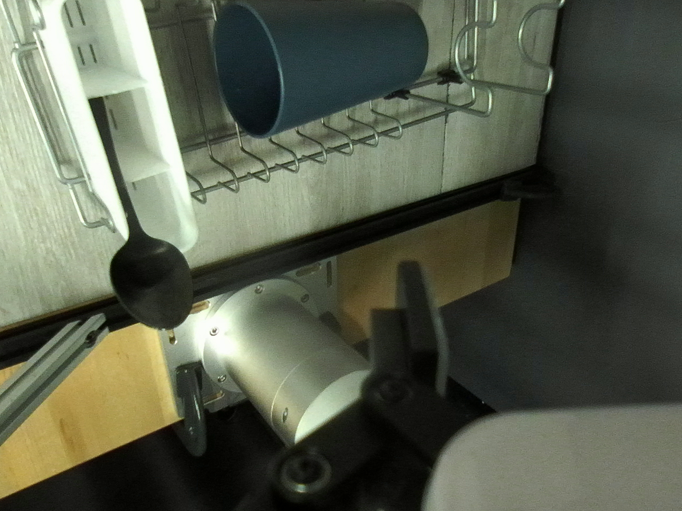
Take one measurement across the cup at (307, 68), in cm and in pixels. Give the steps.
Physical size ≈ 15.8 cm
Edge pixels: (216, 68), (424, 68)
Size in pixels = 424 - 216 = 208 px
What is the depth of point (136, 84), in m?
0.316
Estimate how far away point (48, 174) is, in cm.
39.6
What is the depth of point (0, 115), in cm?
36.5
